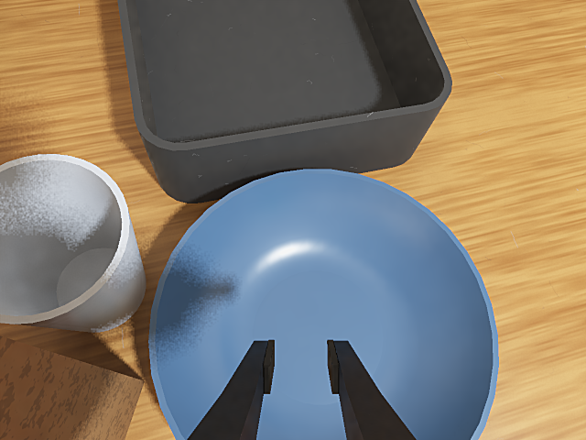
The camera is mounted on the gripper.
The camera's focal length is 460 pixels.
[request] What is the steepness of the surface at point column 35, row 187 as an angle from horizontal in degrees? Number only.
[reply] 82
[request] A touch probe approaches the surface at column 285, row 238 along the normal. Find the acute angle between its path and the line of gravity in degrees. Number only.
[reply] 36
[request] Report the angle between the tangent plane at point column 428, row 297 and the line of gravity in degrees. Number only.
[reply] 50
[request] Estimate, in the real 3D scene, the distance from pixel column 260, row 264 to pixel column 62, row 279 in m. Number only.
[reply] 0.11
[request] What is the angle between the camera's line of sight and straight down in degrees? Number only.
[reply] 24
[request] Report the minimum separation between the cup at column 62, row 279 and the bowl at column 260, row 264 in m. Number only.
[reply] 0.01
